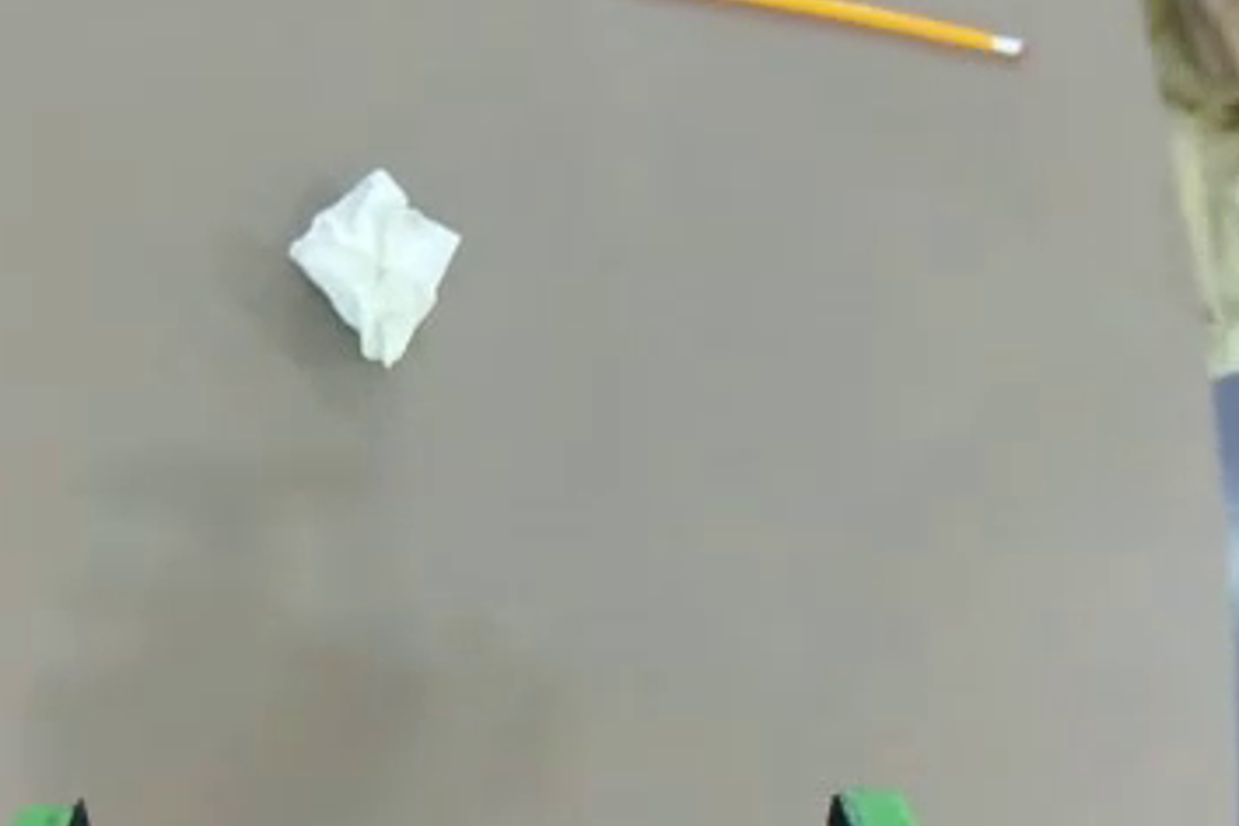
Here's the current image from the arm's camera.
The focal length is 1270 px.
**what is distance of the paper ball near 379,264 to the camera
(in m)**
0.407 m.

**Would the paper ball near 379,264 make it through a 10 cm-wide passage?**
Yes.

